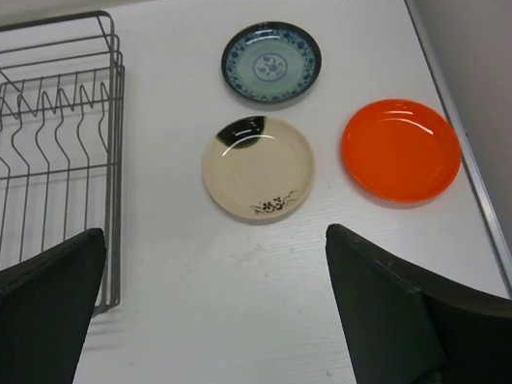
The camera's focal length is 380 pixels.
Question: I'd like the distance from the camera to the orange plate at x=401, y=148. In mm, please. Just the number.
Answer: 514

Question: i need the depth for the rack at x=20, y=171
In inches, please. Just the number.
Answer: 22.6

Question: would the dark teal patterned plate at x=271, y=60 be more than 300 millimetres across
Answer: No.

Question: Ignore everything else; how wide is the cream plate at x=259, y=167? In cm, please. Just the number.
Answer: 15.3

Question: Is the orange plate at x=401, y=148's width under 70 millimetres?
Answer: No.

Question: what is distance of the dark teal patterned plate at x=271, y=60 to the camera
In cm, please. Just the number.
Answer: 59.5

